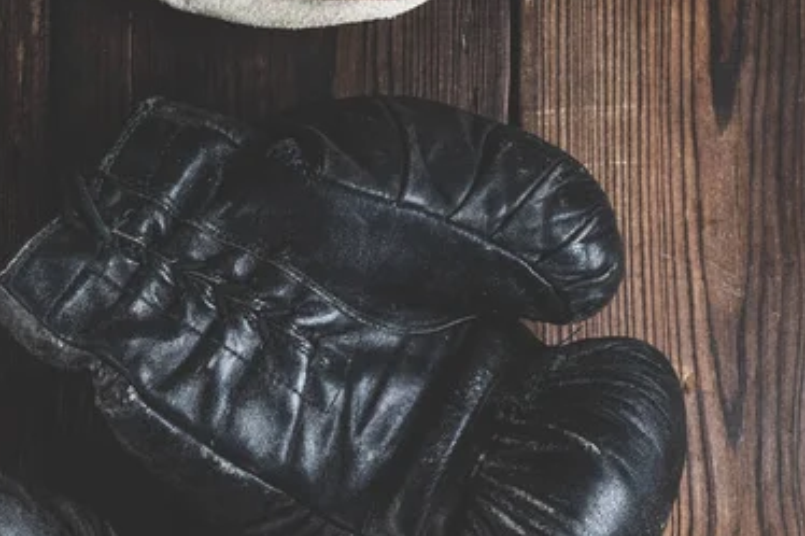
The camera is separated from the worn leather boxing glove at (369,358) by 73.3 cm.
